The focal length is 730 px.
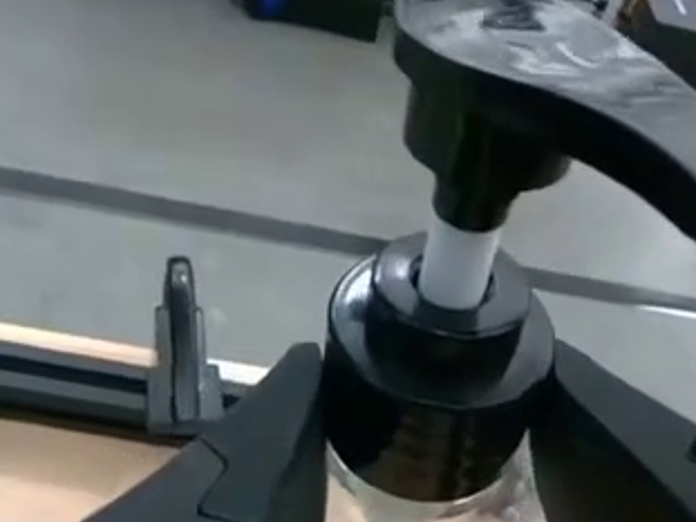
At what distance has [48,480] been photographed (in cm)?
24.4

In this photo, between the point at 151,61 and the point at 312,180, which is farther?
the point at 151,61

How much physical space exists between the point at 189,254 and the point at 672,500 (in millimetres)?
1535

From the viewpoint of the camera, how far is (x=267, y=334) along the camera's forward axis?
56.08 inches

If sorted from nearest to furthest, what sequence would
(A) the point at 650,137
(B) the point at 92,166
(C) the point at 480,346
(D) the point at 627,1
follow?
1. (A) the point at 650,137
2. (C) the point at 480,346
3. (B) the point at 92,166
4. (D) the point at 627,1

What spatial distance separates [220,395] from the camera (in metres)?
0.26

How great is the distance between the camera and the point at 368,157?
1.94m

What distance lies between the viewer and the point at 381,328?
0.302 feet

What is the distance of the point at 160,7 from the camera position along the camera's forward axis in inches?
92.51

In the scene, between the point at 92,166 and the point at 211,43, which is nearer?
the point at 92,166

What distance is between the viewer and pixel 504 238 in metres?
1.84

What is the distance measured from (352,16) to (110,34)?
76.1 cm

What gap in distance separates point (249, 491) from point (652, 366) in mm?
1687

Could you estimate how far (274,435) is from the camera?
7.5 centimetres

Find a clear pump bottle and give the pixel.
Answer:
(444, 285)

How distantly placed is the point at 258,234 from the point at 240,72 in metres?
0.72

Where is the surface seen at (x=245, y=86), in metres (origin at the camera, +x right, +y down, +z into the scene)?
(-0.293, -0.501, 2.099)

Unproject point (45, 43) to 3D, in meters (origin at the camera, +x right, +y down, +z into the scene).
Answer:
(-0.855, -0.616, 2.084)
